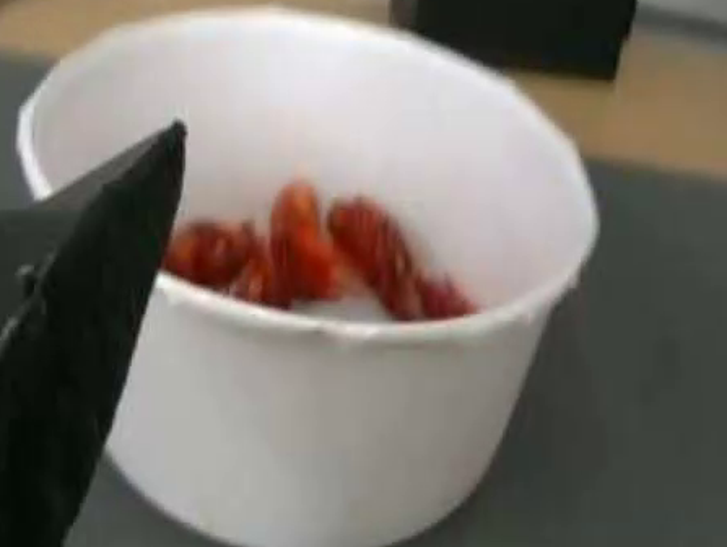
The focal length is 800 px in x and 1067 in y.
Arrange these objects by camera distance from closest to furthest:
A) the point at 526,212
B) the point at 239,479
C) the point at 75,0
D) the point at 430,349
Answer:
the point at 430,349 → the point at 239,479 → the point at 526,212 → the point at 75,0

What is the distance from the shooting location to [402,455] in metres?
0.281

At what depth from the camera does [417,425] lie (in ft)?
0.900

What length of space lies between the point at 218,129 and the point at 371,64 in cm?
8.7

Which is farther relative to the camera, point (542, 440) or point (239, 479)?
point (542, 440)

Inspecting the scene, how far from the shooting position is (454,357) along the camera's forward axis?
26.0 cm

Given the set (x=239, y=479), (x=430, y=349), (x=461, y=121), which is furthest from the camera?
(x=461, y=121)

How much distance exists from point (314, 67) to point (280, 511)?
0.208 meters

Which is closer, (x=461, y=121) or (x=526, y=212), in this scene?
(x=526, y=212)

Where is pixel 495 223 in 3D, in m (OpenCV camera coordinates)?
(0.066, -0.019, 0.387)

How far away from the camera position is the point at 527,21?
0.690 meters

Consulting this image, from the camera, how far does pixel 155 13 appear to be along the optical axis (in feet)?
2.269

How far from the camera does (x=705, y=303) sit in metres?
0.473

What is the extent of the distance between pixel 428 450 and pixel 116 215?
19.7 centimetres

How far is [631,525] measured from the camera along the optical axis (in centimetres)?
34.1

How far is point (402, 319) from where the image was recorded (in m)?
0.403

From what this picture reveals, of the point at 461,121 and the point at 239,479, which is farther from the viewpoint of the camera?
the point at 461,121

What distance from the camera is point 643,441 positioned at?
0.380 m

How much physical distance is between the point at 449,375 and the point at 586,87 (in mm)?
509

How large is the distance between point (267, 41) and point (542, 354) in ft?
0.639

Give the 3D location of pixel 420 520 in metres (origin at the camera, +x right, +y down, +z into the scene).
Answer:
(0.023, 0.071, 0.314)

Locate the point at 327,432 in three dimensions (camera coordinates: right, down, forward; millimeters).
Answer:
(-11, 38, 265)

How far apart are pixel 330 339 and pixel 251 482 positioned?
0.063 metres
